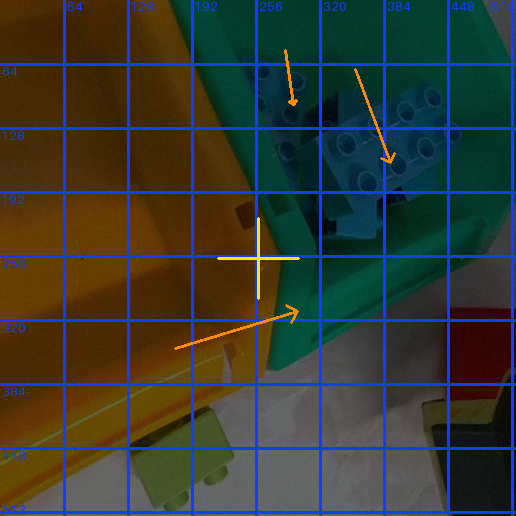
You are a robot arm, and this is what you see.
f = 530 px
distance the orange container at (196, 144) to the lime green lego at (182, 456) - 11 centimeters
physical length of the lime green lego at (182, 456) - 3 centimeters
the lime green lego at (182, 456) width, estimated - 2 centimeters
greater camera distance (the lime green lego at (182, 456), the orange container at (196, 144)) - the lime green lego
